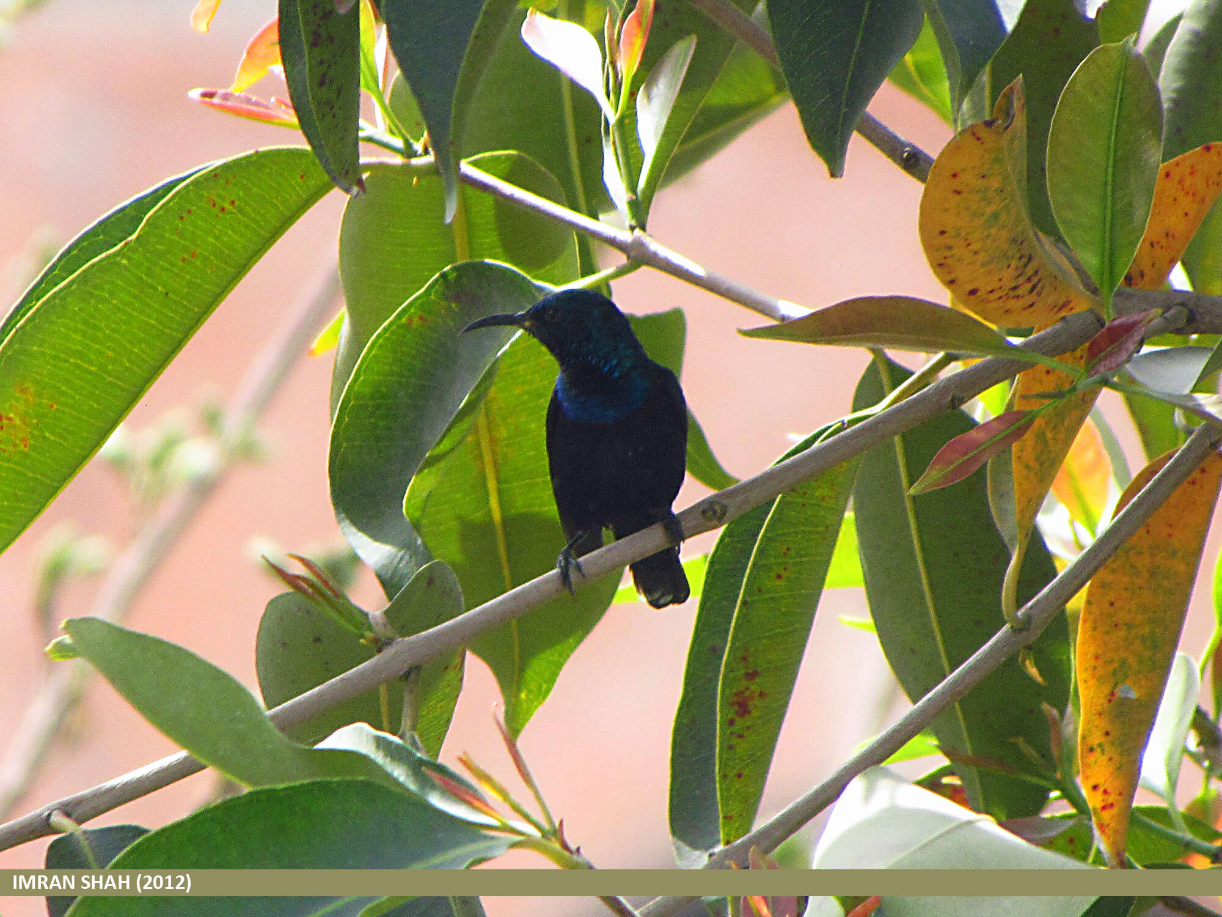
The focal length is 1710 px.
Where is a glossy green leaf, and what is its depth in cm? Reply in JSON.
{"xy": [955, 605], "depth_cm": 44.4}
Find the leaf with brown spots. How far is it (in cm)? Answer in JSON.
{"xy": [771, 632], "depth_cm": 42.0}
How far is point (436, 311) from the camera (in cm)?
42.7
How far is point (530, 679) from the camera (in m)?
0.47
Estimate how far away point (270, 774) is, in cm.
33.5
